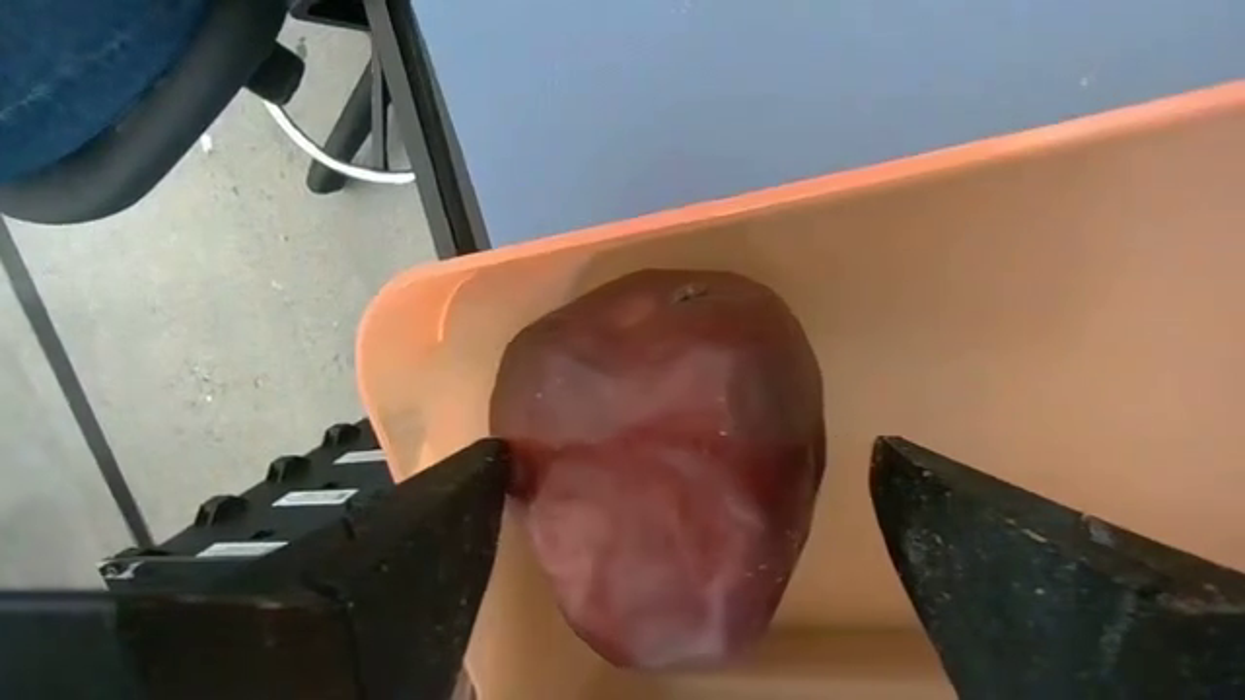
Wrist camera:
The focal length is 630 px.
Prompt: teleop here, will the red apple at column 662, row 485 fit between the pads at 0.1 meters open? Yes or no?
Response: yes

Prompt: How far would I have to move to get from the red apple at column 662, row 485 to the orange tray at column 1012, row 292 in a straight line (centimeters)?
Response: 9.5 centimeters

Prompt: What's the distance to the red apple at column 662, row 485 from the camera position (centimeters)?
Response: 9.1 centimeters

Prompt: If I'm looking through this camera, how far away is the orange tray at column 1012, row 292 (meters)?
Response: 0.134 meters

